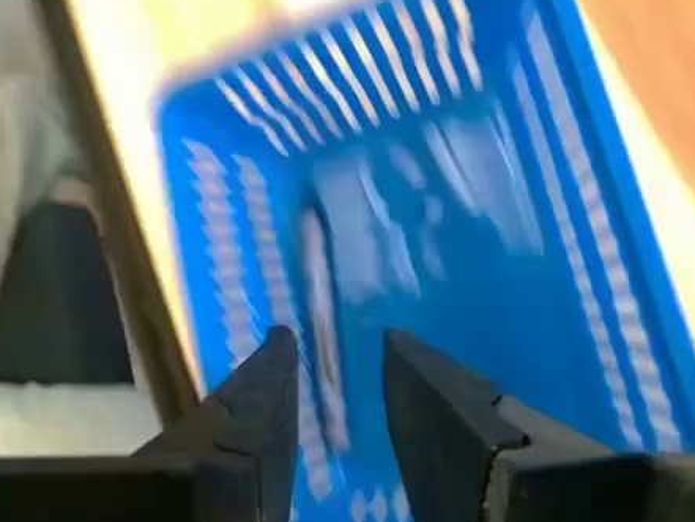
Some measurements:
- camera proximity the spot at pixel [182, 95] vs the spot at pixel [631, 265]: the spot at pixel [631, 265]
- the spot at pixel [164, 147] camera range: 5.7in
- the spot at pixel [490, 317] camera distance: 6.7in
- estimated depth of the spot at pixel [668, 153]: 6.4in
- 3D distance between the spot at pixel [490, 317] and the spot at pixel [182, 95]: 4.7in
